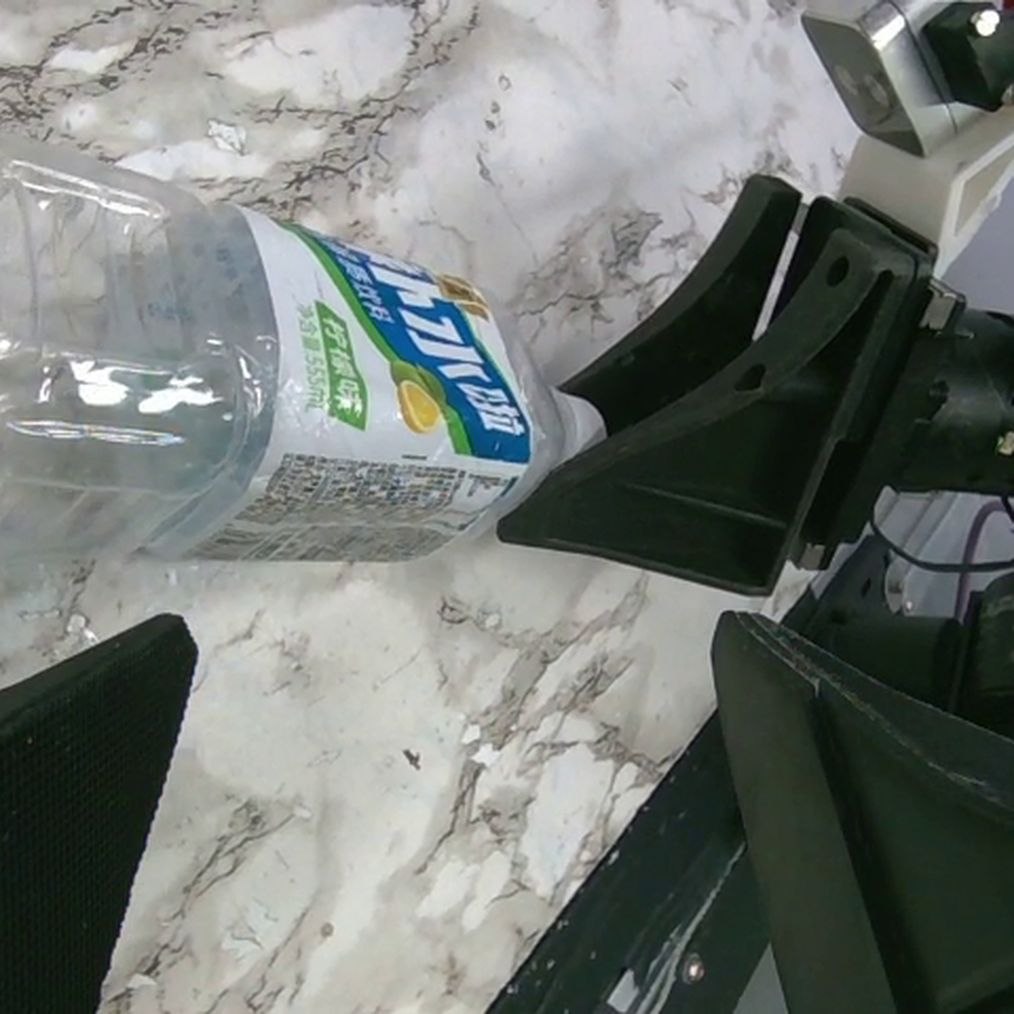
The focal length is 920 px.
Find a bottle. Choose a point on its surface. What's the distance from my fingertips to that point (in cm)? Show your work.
Where the fingertips would meet: pixel (449, 633), depth ≈ 14.9 cm
Bottle: pixel (91, 368), depth ≈ 14.5 cm
Ahead = object depth - fingertip depth = 14.5 - 14.9 = -0.4 cm
Right of the fingertips ≈ -5.7 cm
Down from the fingertips ≈ -4.2 cm
Straight-line distance = √(ahead² + right² + down²) = √((-0.4)² + (-5.7)² + (-4.2)²) = 7.1 cm
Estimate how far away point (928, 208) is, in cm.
23.4
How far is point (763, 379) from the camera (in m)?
0.233
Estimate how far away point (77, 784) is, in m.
0.109
